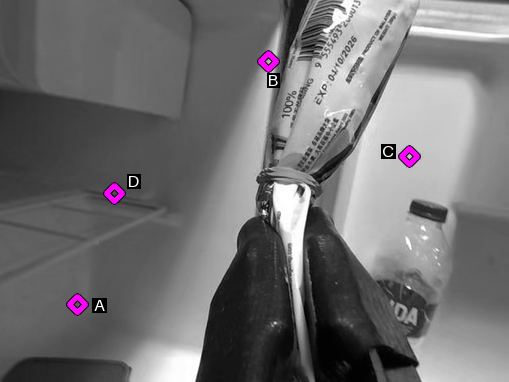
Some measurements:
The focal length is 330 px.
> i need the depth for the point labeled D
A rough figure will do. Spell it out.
thirty-seven centimetres
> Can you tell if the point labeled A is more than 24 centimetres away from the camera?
yes
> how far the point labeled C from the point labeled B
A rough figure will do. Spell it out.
seventeen centimetres
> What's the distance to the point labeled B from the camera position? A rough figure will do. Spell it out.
thirty-three centimetres
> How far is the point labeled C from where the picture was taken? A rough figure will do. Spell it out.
thirty-two centimetres
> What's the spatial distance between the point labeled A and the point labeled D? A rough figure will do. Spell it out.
fourteen centimetres
